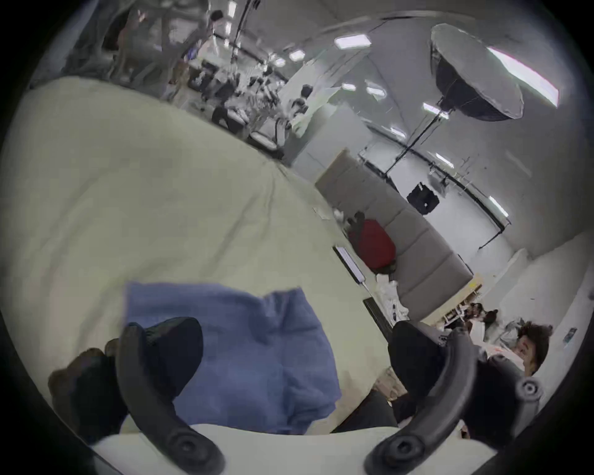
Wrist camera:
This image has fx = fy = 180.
### Can you tell me which is farther away, the spot at (314,164) or the spot at (388,124)?
[A] the spot at (314,164)
[B] the spot at (388,124)
[B] the spot at (388,124)

### Depth estimate for the spot at (314,189), please.
[A] 466 millimeters
[B] 1164 millimeters
[C] 736 millimeters
[D] 1840 millimeters
[B] 1164 millimeters

### What's the camera's distance to the spot at (299,237)?
[A] 1065 millimeters
[B] 230 millimeters
[C] 495 millimeters
[D] 2289 millimeters
[C] 495 millimeters

### Give the depth of the spot at (389,119) relative to the camera.
[A] 3164 millimeters
[B] 18214 millimeters
[C] 10163 millimeters
[D] 5671 millimeters
[D] 5671 millimeters

### Which is the more faraway one, the spot at (254,333) or the spot at (210,186)?
[A] the spot at (210,186)
[B] the spot at (254,333)
[A] the spot at (210,186)

### How far is it from the spot at (210,186) over to the spot at (254,333)?
[A] 651 millimeters
[B] 322 millimeters
[C] 1316 millimeters
[B] 322 millimeters

